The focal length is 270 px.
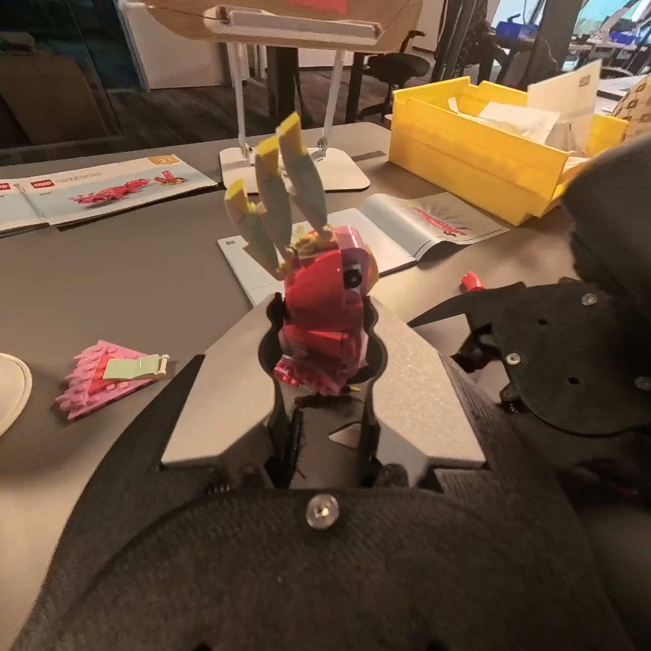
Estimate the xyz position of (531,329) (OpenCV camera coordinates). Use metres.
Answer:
(0.101, 0.002, 0.134)

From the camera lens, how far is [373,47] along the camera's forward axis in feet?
1.199

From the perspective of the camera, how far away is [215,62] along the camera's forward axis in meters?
3.137

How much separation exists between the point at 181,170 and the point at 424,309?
15.81 inches

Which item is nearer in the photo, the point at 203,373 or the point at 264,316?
the point at 203,373

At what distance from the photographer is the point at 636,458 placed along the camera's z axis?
0.104m

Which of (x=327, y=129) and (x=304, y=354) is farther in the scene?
(x=327, y=129)

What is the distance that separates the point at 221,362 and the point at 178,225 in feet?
0.990

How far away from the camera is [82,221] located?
12.24 inches

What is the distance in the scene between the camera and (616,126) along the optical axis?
1.344ft

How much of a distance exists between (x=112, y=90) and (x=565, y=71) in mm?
5198

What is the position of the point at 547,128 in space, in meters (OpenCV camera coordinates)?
(0.323, -0.287, 0.397)

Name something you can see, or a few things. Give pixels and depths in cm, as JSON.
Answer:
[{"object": "table", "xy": [105, 281], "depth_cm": 25.7}, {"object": "yellow bin", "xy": [468, 165], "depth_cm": 41.1}, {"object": "brick-built toy bird", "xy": [317, 303], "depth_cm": 11.9}, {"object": "open booklet", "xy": [415, 225], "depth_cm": 33.8}]

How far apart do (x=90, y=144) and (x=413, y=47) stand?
469.0 cm

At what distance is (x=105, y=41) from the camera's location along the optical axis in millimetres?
2765

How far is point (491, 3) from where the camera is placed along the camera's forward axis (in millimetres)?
3716

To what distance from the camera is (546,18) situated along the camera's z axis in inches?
56.75

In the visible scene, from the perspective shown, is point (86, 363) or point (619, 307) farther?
point (86, 363)
